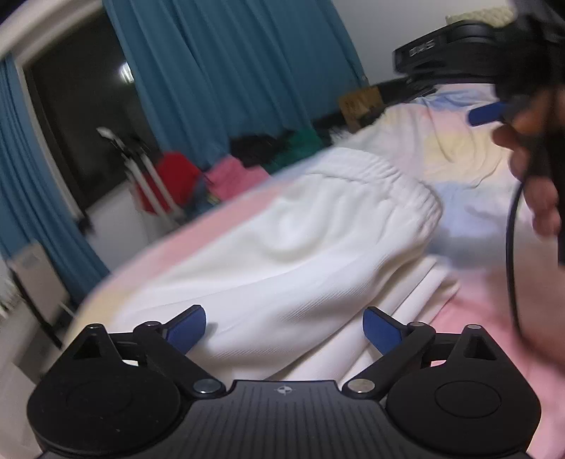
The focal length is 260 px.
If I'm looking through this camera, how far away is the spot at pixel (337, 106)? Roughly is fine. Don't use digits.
One hundred sixty-nine centimetres

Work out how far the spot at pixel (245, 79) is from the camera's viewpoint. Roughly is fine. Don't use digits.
One hundred forty-eight centimetres

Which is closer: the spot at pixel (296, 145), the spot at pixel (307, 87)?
The spot at pixel (296, 145)

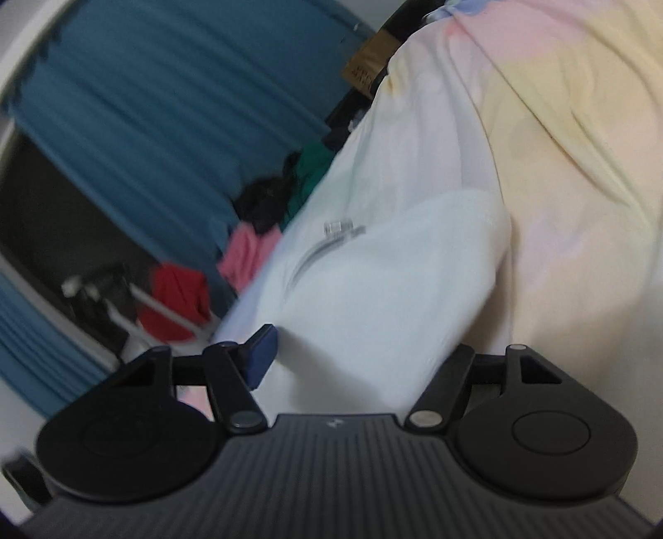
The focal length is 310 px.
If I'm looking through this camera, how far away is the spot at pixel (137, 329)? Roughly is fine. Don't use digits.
Eighty-eight centimetres

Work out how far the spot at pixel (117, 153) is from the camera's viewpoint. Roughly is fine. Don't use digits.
One hundred fifteen centimetres

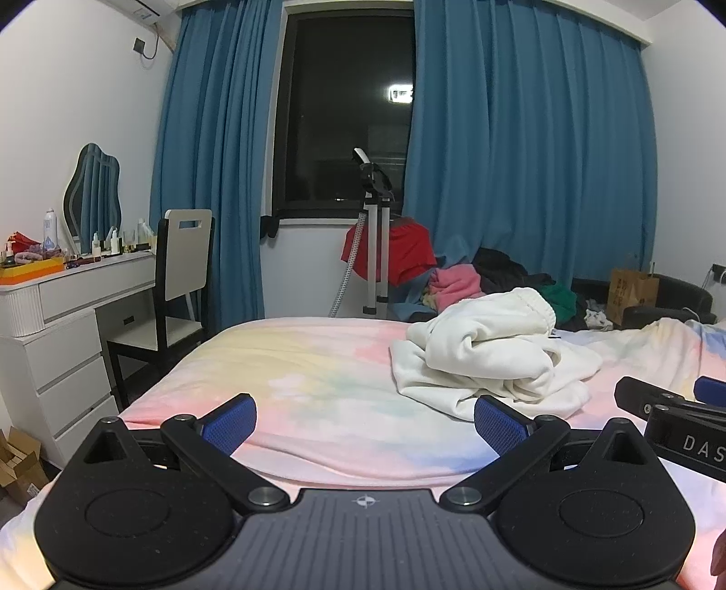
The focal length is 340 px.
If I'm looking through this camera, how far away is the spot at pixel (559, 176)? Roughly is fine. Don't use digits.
One hundred fifty-seven centimetres

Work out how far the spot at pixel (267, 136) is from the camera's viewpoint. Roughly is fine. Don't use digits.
One hundred eighty-four centimetres

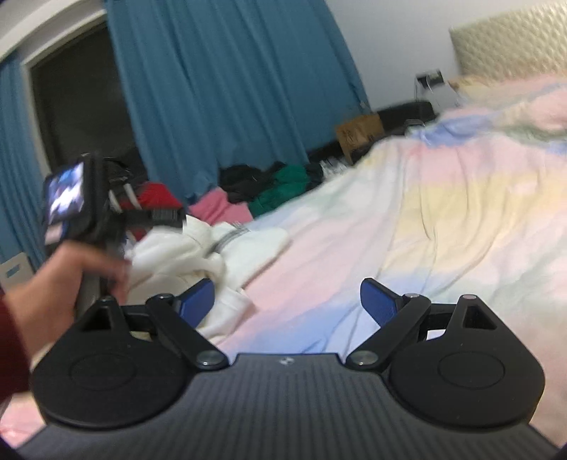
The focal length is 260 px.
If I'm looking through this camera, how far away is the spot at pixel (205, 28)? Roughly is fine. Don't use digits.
One hundred thirty-one centimetres

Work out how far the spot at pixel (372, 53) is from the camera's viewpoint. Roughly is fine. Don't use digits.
One hundred forty-nine centimetres

